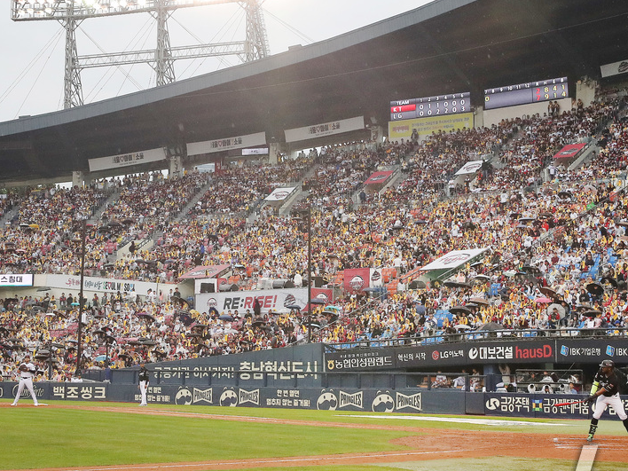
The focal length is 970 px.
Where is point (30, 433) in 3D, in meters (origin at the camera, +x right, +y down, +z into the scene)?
(-6.36, 4.43, 21.85)

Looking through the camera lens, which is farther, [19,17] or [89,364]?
[19,17]

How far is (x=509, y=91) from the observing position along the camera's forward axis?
5937 cm

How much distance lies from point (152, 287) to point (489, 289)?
79.8 feet

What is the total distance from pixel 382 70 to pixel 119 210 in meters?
21.4

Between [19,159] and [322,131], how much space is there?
980 inches

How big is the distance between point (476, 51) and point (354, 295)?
17.9 metres

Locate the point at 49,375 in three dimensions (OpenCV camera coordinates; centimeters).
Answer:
(-1367, 722, 5013)

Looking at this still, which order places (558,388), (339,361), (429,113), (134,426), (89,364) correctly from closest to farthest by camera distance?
(134,426) → (558,388) → (339,361) → (89,364) → (429,113)

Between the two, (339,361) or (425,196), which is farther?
(425,196)

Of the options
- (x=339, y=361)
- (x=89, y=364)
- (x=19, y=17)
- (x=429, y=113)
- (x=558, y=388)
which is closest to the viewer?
(x=558, y=388)

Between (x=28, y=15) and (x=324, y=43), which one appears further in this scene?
(x=28, y=15)

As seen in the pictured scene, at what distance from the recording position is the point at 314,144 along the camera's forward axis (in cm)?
6899

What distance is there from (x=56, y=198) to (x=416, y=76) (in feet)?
93.1

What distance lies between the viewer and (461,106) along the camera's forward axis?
61425 mm

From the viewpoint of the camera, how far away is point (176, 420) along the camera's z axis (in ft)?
91.6

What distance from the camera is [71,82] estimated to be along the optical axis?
2990 inches

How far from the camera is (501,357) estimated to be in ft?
118

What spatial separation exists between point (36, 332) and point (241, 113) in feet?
73.2

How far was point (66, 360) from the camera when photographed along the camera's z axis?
51997mm

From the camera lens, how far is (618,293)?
35.9 m

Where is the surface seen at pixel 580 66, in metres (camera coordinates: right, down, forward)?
(15.67, -9.93, 57.16)

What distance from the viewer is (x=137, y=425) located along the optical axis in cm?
2545
